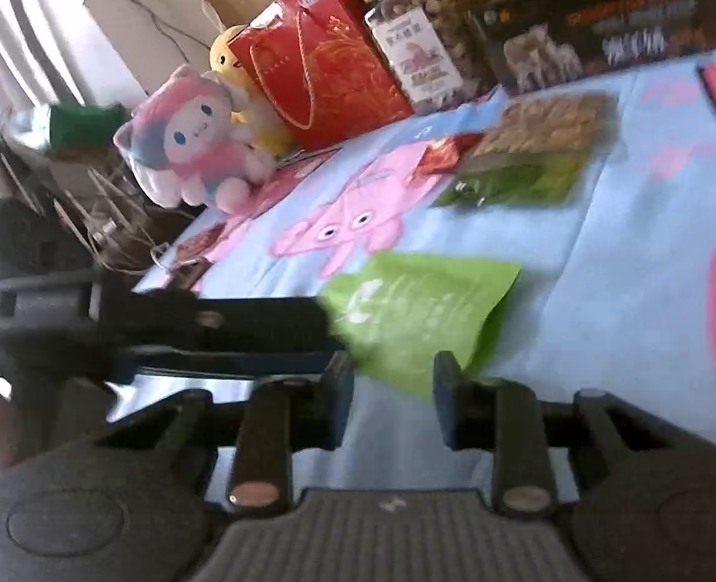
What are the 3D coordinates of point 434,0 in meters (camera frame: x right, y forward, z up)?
(0.068, 0.359, 0.266)

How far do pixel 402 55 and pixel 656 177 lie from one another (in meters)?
0.31

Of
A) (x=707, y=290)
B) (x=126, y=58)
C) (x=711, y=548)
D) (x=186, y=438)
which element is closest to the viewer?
(x=711, y=548)

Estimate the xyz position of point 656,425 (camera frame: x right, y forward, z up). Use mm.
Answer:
(53, 69, -26)

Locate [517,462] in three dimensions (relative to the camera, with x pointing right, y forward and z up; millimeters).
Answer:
(25, 66, -27)

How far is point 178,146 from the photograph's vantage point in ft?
1.75

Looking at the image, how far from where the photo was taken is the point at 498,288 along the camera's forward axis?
0.17 meters

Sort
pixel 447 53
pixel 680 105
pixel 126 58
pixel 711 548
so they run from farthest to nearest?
pixel 126 58, pixel 447 53, pixel 680 105, pixel 711 548

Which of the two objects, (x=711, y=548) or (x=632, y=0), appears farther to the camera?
(x=632, y=0)

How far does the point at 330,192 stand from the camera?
0.41 meters

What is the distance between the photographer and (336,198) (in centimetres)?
39.1

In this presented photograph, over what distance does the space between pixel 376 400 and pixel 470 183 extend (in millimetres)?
134

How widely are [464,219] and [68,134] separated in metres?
0.88

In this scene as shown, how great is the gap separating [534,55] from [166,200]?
0.46 meters

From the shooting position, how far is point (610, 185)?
18.7 centimetres

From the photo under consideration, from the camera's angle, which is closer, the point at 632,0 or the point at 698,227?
the point at 698,227

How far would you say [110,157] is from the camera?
33.89 inches

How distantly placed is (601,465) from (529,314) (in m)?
0.11

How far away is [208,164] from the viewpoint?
0.57 metres

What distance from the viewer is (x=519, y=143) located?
0.783 ft

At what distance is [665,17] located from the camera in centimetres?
22.1

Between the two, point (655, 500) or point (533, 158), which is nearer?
point (655, 500)
